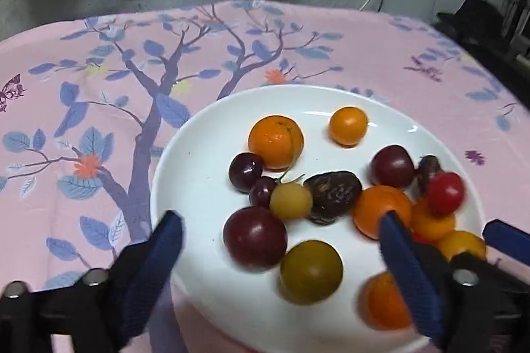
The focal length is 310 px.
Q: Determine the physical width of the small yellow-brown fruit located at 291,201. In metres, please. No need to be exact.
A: Around 0.03 metres, I'd say.
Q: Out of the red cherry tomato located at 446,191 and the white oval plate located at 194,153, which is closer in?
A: The red cherry tomato is nearer the lens.
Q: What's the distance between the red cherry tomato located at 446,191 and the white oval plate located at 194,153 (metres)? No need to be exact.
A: About 0.19 metres.
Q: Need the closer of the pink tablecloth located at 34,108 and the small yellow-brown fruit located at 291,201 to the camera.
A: The closer one is the small yellow-brown fruit.
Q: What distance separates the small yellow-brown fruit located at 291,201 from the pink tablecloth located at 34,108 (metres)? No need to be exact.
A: Roughly 0.30 metres.
